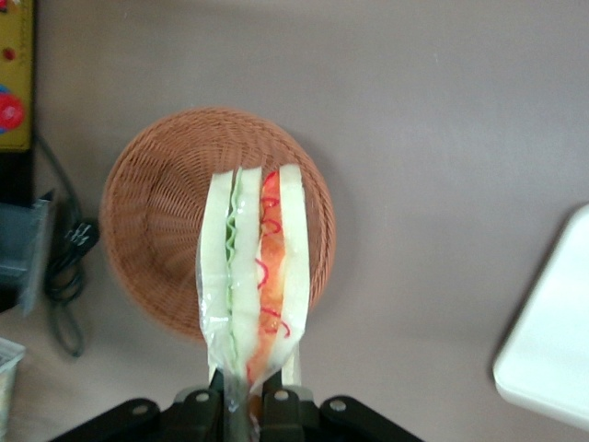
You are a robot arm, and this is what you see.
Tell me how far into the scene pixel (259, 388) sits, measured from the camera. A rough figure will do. I'd say 0.12 m.
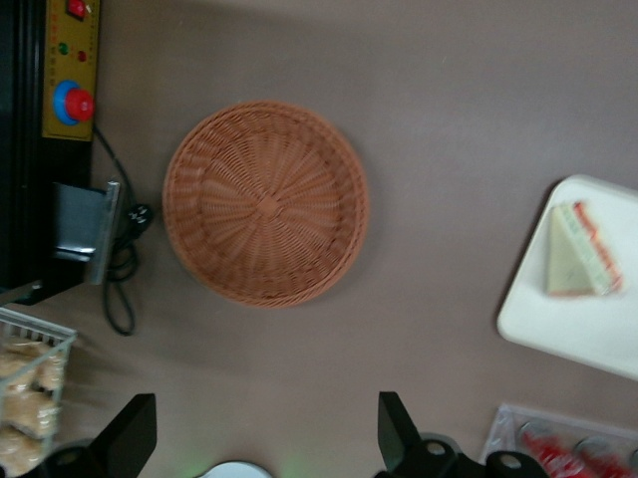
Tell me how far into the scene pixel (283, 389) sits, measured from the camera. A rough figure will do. I'd say 0.66 m.
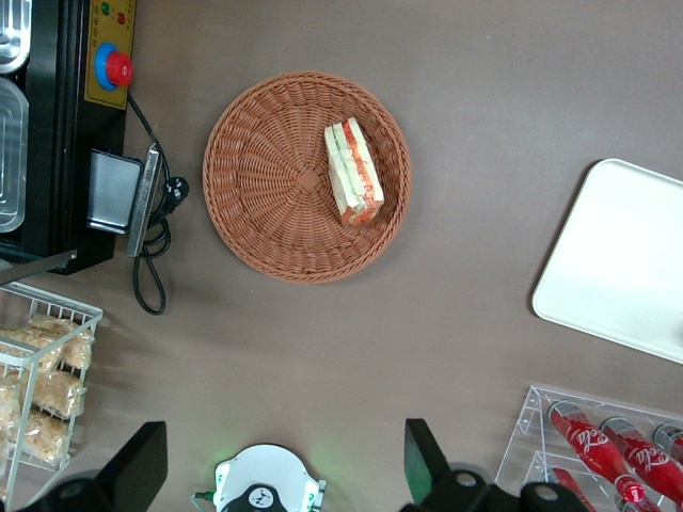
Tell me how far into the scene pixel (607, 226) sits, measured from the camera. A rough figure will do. I'd say 0.64 m.
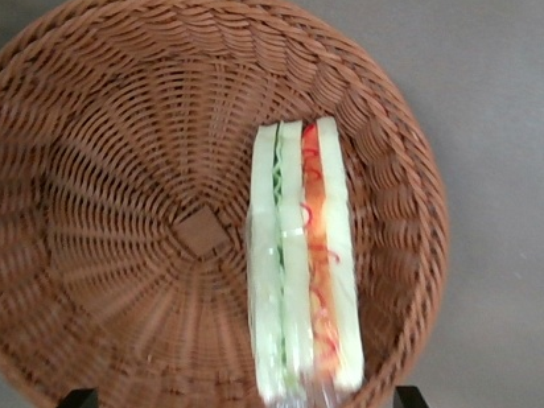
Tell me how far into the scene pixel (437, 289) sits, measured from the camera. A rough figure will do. I'd say 0.28 m.
